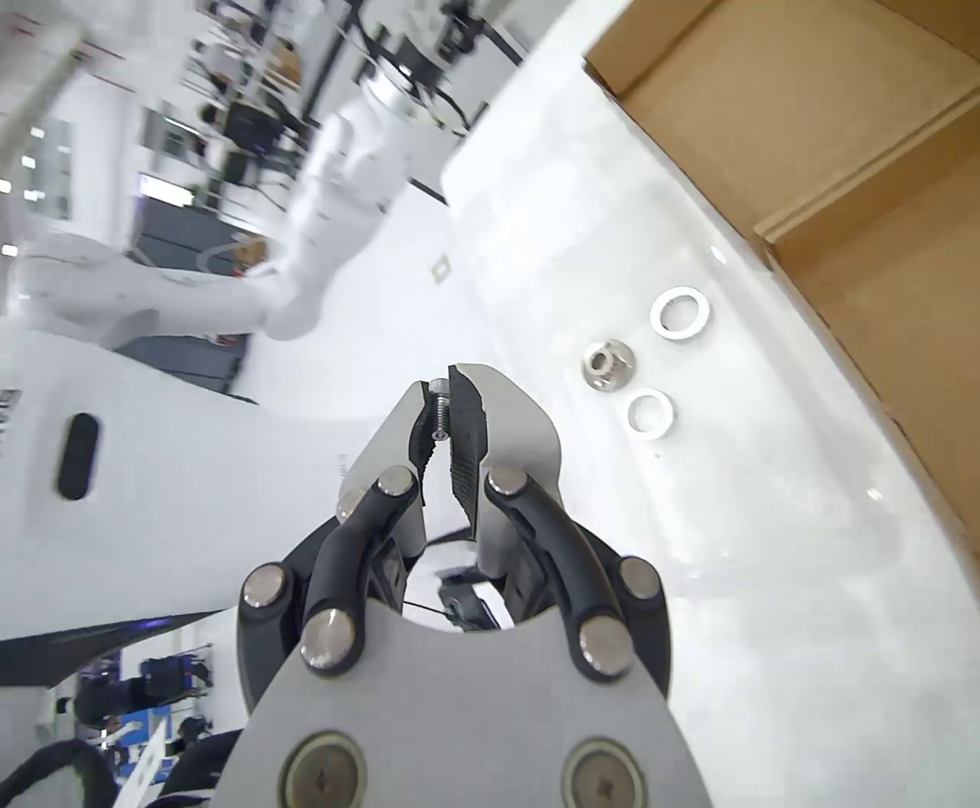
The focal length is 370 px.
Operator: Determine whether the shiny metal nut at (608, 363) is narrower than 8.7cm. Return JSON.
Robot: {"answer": true}
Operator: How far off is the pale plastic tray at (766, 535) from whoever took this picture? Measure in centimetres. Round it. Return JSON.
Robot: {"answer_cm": 27}
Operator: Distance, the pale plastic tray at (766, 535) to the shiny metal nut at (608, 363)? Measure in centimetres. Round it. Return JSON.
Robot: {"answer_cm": 20}
